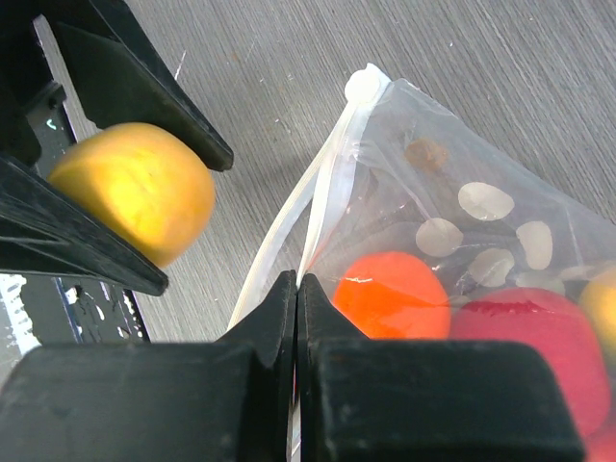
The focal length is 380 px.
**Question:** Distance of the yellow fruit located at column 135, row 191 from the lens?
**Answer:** About 136 mm

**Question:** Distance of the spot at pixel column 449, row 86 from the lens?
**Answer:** About 255 mm

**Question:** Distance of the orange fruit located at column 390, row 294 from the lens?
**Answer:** About 224 mm

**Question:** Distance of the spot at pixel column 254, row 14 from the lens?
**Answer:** About 292 mm

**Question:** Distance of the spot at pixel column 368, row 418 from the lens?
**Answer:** About 31 mm

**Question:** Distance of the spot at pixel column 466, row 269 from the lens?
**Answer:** About 247 mm

